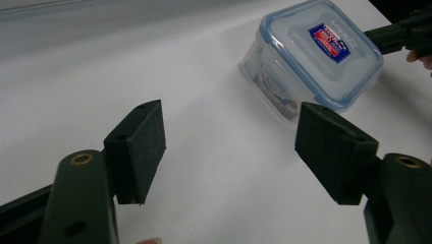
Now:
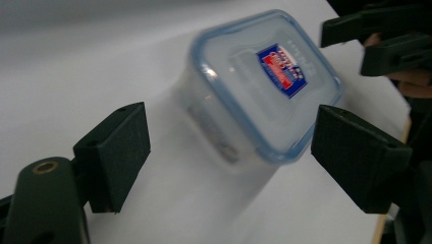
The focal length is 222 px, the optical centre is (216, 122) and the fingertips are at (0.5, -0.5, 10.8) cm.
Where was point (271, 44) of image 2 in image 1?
[318, 23]
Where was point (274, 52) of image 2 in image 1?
[321, 29]
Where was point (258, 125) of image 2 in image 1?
[316, 80]
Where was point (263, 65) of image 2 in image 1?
[314, 39]
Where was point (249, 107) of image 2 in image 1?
[308, 67]
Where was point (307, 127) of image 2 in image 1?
[354, 85]
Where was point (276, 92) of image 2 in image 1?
[327, 58]
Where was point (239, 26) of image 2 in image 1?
[294, 10]
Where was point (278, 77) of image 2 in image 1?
[327, 48]
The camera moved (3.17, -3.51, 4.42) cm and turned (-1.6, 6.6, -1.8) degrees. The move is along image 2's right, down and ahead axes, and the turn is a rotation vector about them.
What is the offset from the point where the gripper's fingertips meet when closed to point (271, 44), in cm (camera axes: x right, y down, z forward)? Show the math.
In image 1: (318, 23)
Lens distortion: small, but there's too little parallax to triangulate reliably
Depth by eye ≈ 15.7 cm
Right of the camera = (x - centre x) · depth / focal length = (271 - 216) · 15.7 / 222 = 3.9 cm
Down from the camera = (y - centre y) · depth / focal length = (44 - 122) · 15.7 / 222 = -5.5 cm
From the fingertips = (right, down, depth) - fingertips = (3.9, -5.5, 15.7) - (0.5, -0.5, 10.8) = (3.4, -5.0, 4.9) cm
Would the fingertips close on that exact spot? no
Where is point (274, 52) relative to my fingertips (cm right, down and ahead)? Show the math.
In image 1: (321, 29)
Lens distortion: small
With the camera's turn undone = (321, 29) rotated by (1.6, -6.6, 1.8) degrees = (295, 29)
Disparity in y = 29 - 52 = -23 px
Pixels from centre = 29 - 122 = -93 px
Depth = (focal length · move down - pixels from centre · move ahead) / disparity = (222 · (-3.51) - (-93) · 4.42) / (-23) = (-779.22 - (-411.06)) / (-23) = -368.16 / (-23) = 16.0 cm
Right of the camera = (x - centre x) · depth / focal length = (274 - 216) · 16.0 / 222 = 4.2 cm
Down from the camera = (y - centre y) · depth / focal length = (52 - 122) · 16.0 / 222 = -5.0 cm
From the fingertips = (right, down, depth) - fingertips = (4.2, -5.0, 16.0) - (0.5, -0.5, 10.8) = (3.7, -4.5, 5.2) cm
Would the fingertips close on that exact spot? no
